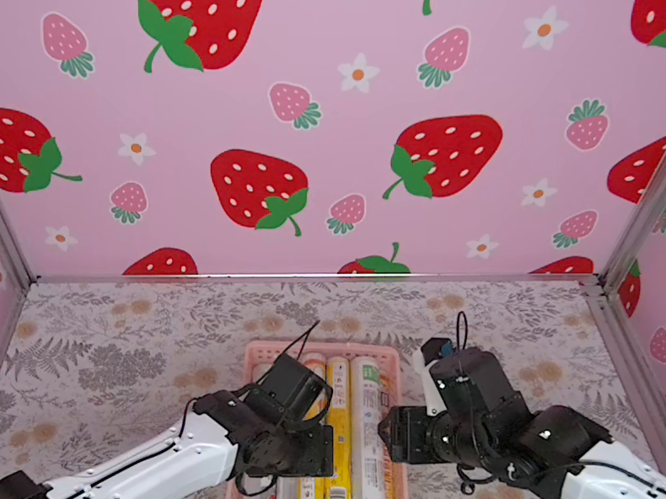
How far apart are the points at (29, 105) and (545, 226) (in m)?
0.949
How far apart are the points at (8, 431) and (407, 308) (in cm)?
75.1
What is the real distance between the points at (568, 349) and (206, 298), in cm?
68.7
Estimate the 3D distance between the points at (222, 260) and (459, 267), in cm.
48.5
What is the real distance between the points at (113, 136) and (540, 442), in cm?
82.9
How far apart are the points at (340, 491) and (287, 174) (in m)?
0.561
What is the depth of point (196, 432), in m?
0.586
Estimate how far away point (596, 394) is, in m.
1.065
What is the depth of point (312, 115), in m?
1.012
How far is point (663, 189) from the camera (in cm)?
108.2
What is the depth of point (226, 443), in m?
0.584
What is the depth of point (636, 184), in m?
1.109
